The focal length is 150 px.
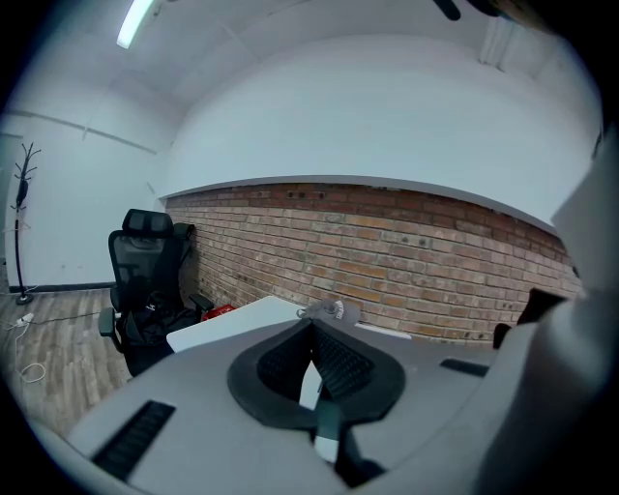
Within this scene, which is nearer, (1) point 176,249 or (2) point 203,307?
(2) point 203,307

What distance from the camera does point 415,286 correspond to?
0.591 metres

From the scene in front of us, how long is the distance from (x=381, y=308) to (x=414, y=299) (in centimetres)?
16.7

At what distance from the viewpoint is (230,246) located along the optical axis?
1.034 m

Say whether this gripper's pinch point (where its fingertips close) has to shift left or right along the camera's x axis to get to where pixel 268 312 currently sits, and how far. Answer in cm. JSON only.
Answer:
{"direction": "left", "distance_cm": 20.8}

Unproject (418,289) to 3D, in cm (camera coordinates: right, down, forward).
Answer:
(51.4, 20.1, 58.5)

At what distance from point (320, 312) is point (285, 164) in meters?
0.747

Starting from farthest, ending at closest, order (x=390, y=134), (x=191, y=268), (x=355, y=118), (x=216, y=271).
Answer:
(x=191, y=268) → (x=216, y=271) → (x=355, y=118) → (x=390, y=134)

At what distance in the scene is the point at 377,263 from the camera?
2.174 ft

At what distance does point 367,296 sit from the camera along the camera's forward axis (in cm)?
67.3

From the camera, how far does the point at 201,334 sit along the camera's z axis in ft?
1.281

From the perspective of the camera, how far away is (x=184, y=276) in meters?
1.345

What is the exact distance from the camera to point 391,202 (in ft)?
2.109

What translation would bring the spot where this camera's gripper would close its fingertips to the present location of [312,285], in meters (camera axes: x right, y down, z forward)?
(0.009, 0.157, 0.669)

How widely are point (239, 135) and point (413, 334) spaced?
5.460 feet

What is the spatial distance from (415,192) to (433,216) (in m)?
0.143

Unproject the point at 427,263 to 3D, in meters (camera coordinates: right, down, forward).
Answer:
(0.554, 0.076, 0.573)

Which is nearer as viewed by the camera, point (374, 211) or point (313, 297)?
point (374, 211)

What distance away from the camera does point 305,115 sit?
2.195ft

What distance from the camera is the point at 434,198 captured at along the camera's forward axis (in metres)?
0.561

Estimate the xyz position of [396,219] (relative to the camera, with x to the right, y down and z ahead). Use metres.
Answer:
(0.413, -0.131, 0.634)

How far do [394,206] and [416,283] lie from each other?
0.387 meters

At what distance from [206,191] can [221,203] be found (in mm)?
341

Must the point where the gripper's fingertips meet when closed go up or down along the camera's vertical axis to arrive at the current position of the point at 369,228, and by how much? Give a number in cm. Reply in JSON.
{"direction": "up", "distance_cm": 14.4}

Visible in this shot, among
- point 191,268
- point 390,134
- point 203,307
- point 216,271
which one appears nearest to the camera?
point 390,134

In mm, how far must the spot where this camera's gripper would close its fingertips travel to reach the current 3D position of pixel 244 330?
524
